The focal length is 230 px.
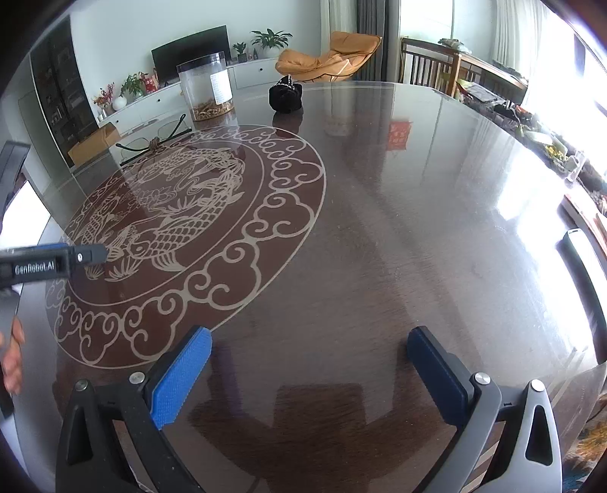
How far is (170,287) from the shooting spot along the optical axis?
14.2 cm

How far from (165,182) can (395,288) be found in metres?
0.25

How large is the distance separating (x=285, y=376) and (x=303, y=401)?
17 millimetres

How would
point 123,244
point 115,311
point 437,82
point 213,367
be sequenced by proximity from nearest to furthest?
point 213,367, point 115,311, point 123,244, point 437,82

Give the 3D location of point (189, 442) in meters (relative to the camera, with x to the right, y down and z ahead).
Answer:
(-0.063, 0.098, 0.084)

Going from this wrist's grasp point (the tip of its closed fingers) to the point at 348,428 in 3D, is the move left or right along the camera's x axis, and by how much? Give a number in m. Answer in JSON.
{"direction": "right", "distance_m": 0.019}

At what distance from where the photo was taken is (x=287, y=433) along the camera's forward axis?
0.297 feet

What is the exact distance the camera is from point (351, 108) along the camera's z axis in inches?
12.31

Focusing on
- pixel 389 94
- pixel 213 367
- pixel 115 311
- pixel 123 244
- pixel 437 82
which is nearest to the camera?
pixel 213 367

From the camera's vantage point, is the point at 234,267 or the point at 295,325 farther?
the point at 234,267

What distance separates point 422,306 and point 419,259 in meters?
0.04

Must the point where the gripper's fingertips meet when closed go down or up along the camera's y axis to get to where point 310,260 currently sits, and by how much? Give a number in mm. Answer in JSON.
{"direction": "up", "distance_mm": 36}

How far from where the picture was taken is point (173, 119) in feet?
1.26

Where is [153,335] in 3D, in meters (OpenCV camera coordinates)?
(-0.099, 0.049, 0.121)

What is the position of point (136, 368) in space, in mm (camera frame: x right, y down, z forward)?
(-109, 69, 108)

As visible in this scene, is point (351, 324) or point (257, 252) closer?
point (351, 324)

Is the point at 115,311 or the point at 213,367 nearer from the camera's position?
the point at 213,367

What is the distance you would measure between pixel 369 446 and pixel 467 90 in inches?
39.97

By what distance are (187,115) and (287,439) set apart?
0.54 m

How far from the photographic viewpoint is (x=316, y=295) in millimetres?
134

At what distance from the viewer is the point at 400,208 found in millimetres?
173

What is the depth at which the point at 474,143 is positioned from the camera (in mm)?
260

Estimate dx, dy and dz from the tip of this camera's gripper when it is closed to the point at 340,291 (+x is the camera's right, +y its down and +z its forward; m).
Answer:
(0.019, -0.018, 0.006)

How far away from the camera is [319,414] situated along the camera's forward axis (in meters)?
0.10

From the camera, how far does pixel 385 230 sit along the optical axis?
0.526ft

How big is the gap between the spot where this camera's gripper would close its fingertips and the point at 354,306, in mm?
27

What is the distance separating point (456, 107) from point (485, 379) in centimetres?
59.1
